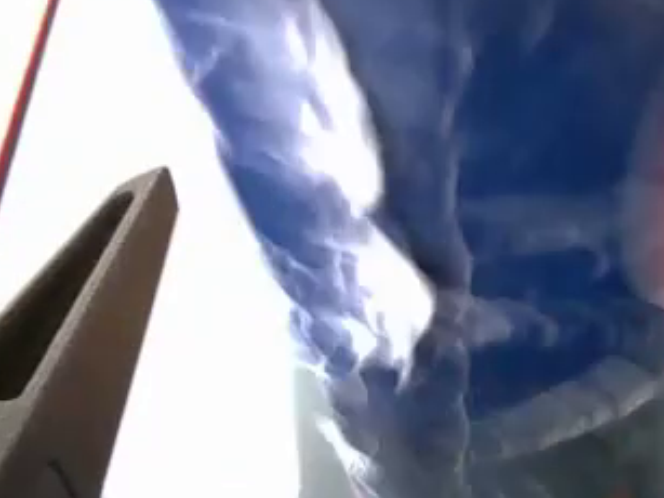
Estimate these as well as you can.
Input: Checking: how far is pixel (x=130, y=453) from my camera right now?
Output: about 22.0 cm
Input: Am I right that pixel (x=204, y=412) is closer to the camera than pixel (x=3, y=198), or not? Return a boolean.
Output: true
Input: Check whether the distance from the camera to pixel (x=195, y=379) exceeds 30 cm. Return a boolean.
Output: false
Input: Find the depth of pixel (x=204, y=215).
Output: about 27.3 cm
